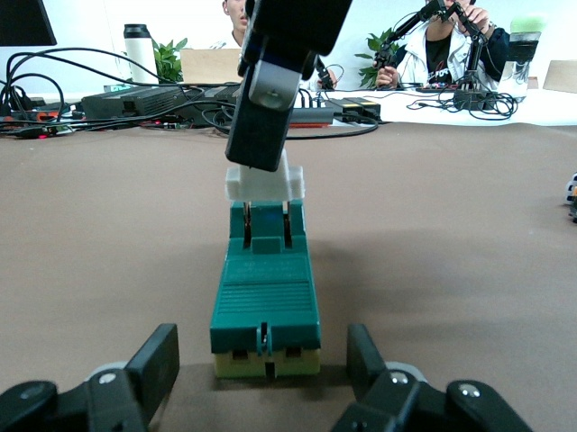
What's nearer the camera in this picture, the point at [424, 220] or the point at [157, 78]?
a. the point at [157, 78] b. the point at [424, 220]
-> b
I'm trying to figure out how much farther back the point at [91, 165] is than the point at [39, 267]. Any idea?
a. 8.3 in b. 14.2 in
-> a
Could you estimate how far the point at [536, 355] is from the camera?
a. 6.1 in b. 3.4 in
-> a
Compare the point at [308, 157] with the point at [196, 409]: which one is closer to the camera?
a. the point at [308, 157] b. the point at [196, 409]
-> b
Distance, the point at [536, 355] to the point at [308, 157]?
a. 26.6 in b. 13.6 in c. 19.0 in
-> b
For the log: distance between the point at [39, 267] and the point at [91, 165]?
a. 71.1 in b. 19.0 in c. 9.8 in d. 36.7 in
-> c
